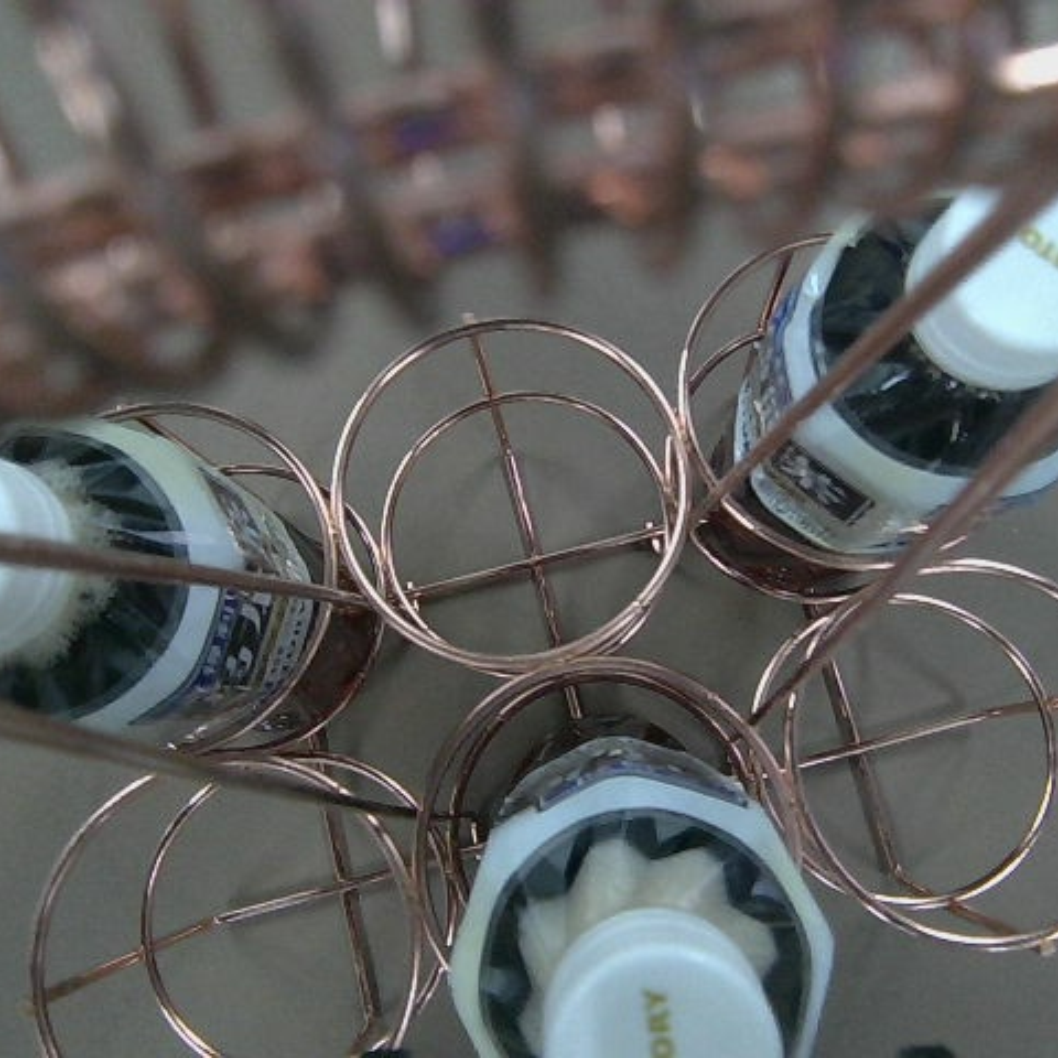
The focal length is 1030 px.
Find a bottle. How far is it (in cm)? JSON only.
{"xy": [640, 920], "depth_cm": 15.5}
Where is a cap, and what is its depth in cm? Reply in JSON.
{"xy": [1023, 318], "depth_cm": 17.4}
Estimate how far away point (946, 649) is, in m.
0.350
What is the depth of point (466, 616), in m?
0.355
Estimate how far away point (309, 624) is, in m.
0.262
